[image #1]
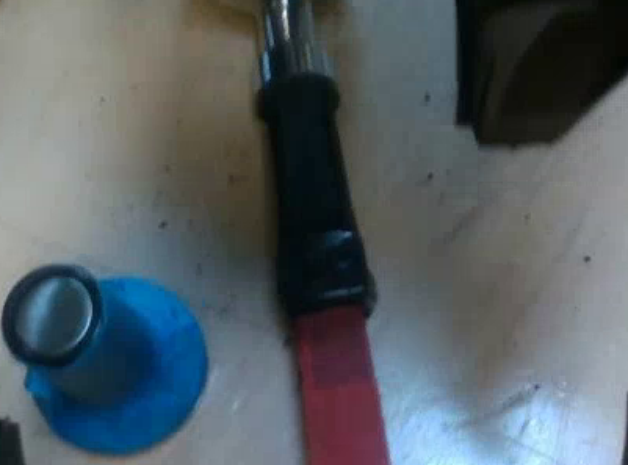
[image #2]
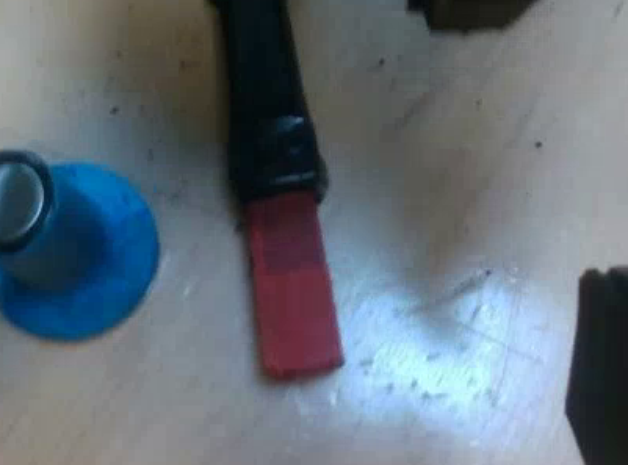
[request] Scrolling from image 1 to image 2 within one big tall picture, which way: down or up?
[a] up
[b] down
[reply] b
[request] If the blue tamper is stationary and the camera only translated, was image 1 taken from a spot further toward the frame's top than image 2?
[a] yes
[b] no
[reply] a
